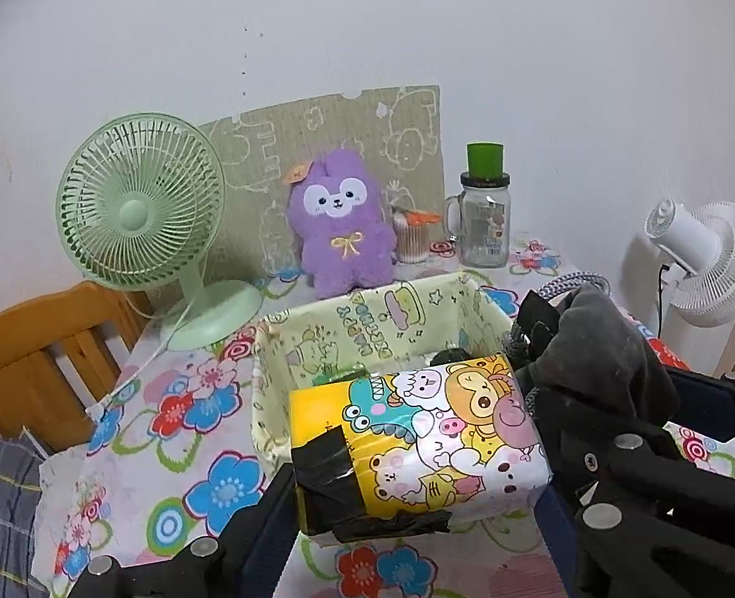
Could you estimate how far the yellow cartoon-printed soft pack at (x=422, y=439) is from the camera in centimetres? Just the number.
10.5

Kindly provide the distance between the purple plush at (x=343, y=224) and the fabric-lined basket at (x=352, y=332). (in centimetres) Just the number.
22.8

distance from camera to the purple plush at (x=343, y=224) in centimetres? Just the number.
53.8

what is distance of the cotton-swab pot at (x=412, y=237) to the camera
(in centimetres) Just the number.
60.2

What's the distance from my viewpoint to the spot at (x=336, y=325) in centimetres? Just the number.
34.9

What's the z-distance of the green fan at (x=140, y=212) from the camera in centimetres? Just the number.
37.0

